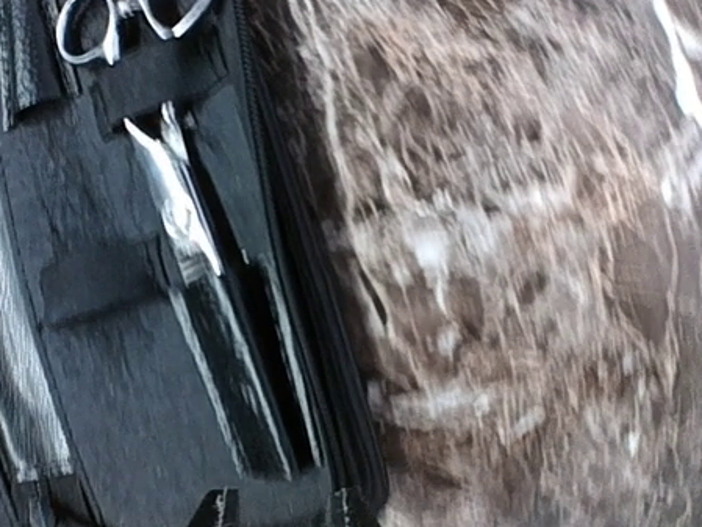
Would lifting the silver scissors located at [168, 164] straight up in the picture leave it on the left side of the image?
Yes
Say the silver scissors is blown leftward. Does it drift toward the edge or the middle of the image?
The edge
